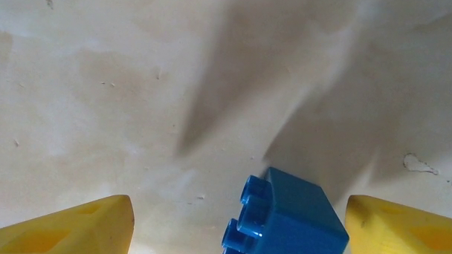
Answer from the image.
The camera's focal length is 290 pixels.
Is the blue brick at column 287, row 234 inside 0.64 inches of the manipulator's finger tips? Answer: No.
